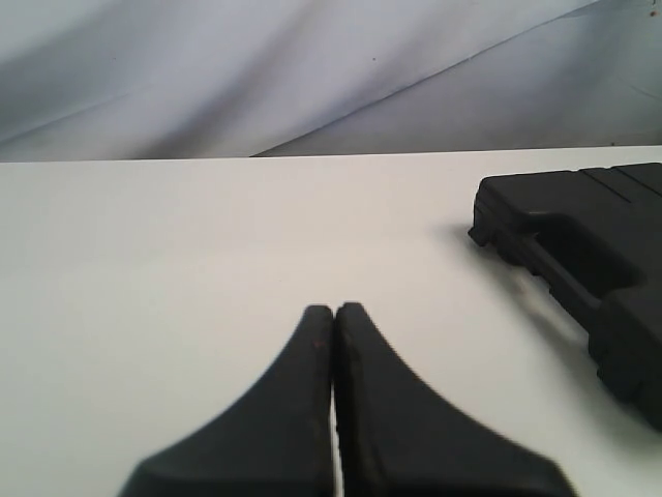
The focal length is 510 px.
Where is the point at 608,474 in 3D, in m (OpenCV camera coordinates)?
(0.162, 0.144, 0.297)

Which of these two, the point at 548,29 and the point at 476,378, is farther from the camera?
the point at 548,29

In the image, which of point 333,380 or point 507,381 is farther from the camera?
point 507,381

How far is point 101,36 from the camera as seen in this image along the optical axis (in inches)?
32.36

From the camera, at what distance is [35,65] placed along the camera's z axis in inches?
32.74

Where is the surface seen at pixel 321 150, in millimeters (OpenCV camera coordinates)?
(-15, -144, 980)

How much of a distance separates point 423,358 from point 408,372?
0.302 m

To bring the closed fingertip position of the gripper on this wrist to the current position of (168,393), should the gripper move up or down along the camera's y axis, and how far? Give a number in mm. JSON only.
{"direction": "down", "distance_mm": 82}

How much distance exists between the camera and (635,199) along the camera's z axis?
466mm

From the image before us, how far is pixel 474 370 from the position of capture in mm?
364

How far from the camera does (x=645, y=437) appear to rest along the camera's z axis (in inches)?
12.53

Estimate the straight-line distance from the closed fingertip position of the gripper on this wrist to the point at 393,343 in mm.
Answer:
276

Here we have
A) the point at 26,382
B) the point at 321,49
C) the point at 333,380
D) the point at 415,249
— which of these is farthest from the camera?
the point at 321,49

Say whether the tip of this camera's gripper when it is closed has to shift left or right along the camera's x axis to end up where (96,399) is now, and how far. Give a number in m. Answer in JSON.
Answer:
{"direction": "left", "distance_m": 0.157}

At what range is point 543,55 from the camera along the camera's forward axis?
933mm

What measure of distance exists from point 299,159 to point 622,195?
14.82 inches

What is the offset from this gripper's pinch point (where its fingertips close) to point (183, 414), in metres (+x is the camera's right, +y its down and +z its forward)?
(-0.096, 0.091, 0.213)

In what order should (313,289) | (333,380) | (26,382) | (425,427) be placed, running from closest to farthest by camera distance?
(425,427), (333,380), (26,382), (313,289)

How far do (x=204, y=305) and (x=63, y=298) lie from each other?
120 mm

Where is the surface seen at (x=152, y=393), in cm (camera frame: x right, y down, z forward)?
(-11.9, 11.4, 34.6)

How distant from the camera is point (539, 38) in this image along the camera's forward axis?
0.917 metres

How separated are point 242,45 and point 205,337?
0.606 m

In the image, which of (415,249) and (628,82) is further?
(628,82)

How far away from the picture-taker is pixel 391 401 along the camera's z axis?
2.94 inches

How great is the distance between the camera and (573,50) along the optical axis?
3.065 ft

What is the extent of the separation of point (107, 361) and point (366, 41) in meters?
0.691

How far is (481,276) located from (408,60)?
561 mm
